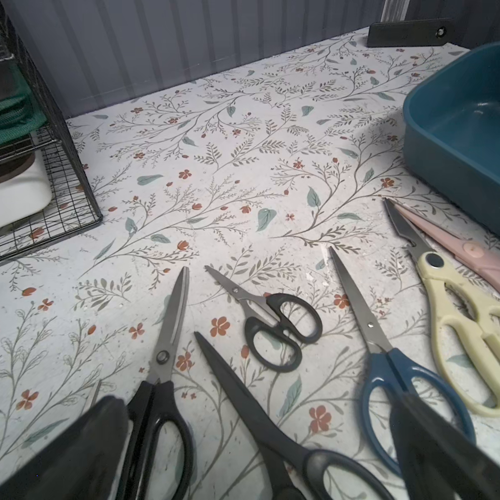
side shift to align with the blue-handled scissors at x=393, y=368: Right by 10 centimeters
TCP to the small black scissors at x=270, y=303 along tool axis: 13 centimeters
the blue-handled scissors at x=393, y=368 along-axis offset from the gripper tips: 8 centimeters
L/R of the small black scissors at x=270, y=303 w.r.t. gripper: Right
